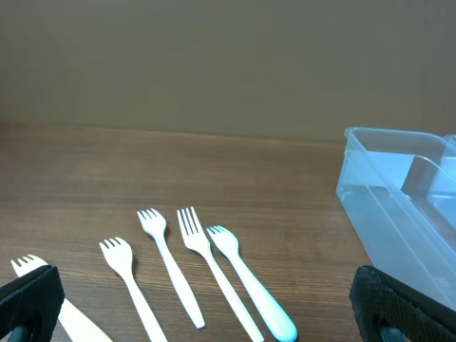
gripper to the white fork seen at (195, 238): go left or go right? left
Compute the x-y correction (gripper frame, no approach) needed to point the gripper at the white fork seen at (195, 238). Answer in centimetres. 1.6 cm left; 15.2 cm down
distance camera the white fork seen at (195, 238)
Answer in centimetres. 35.3 cm
